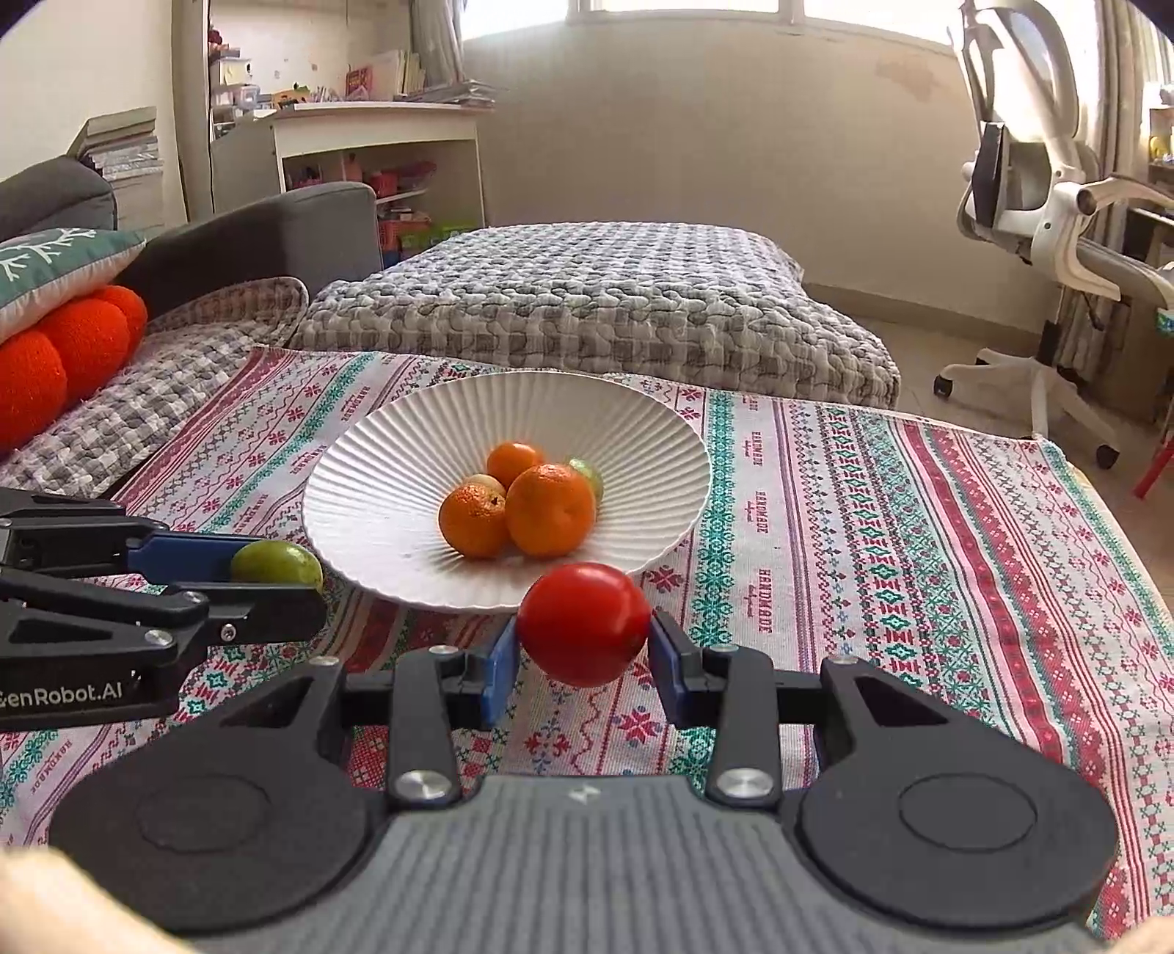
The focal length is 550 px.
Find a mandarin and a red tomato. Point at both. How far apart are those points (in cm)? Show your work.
Mandarin: at (548, 501), depth ~ 23.4 cm
Red tomato: at (585, 617), depth ~ 12.8 cm
Gap across the image ~ 3.1 cm
Depth gap = 23.4 - 12.8 = 10.6 cm
Distance = sqrt(gap across the image**2 + depth gap**2) = sqrt(3.1**2 + 10.6**2) = 11.0 cm
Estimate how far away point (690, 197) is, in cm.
163.8
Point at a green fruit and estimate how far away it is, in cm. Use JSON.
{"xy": [263, 561], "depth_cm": 15.1}
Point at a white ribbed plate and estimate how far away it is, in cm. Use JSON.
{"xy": [373, 498], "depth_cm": 28.0}
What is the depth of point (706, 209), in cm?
165.1
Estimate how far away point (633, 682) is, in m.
0.207
